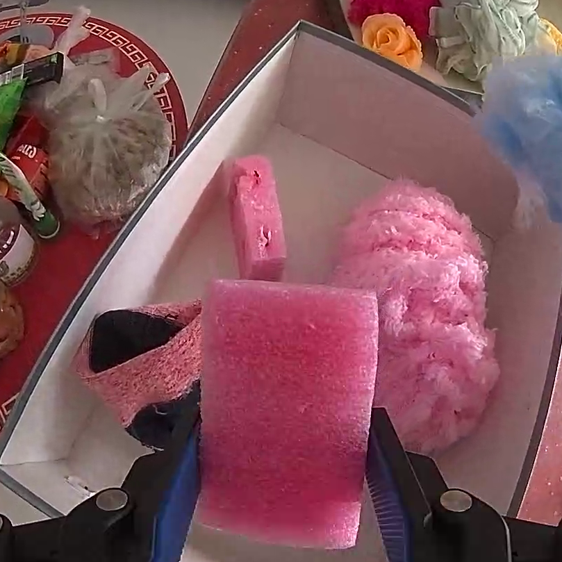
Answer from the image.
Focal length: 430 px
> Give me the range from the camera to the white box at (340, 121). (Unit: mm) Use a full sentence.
Along the camera's viewing axis, the white box at (340, 121) is 284 millimeters out.
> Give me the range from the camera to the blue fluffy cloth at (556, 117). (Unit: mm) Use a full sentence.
Along the camera's viewing axis, the blue fluffy cloth at (556, 117) is 98 millimeters out.
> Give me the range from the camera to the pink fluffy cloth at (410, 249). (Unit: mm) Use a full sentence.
Along the camera's viewing axis, the pink fluffy cloth at (410, 249) is 220 millimeters out.
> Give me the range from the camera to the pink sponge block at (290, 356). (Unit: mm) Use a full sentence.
Along the camera's viewing axis, the pink sponge block at (290, 356) is 99 millimeters out.
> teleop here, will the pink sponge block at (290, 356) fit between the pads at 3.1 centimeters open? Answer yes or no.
No.
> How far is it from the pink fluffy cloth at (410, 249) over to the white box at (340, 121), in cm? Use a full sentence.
The distance of the pink fluffy cloth at (410, 249) from the white box at (340, 121) is about 12.4 centimeters.
